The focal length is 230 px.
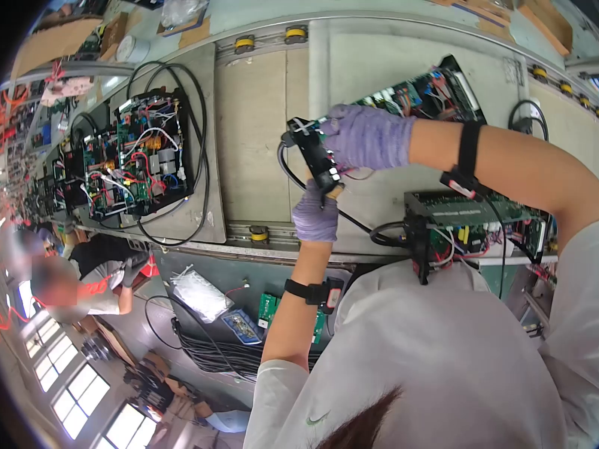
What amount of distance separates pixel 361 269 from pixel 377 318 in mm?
293

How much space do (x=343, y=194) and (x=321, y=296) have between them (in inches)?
10.16

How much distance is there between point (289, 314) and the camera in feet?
1.183

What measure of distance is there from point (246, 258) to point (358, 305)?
1.355 feet

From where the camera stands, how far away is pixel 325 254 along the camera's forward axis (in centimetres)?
39.0

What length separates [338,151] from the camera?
0.292 meters

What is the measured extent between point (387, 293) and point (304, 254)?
0.155 meters

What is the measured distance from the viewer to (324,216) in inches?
14.48

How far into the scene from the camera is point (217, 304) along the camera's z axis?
2.596 ft

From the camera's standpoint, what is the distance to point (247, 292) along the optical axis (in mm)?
728

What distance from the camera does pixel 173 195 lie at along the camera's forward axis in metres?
0.595

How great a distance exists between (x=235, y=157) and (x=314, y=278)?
47.9cm

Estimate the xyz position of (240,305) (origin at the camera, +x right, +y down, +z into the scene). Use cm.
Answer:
(-21.0, 28.0, 75.3)

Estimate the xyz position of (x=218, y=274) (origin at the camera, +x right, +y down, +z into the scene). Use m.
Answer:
(-0.277, 0.168, 0.733)

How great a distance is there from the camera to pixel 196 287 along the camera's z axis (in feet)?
2.561

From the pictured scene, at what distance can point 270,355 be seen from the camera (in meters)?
0.342

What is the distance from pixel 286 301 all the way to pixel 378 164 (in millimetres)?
262

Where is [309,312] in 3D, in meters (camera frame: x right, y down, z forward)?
(0.014, 0.147, 0.369)
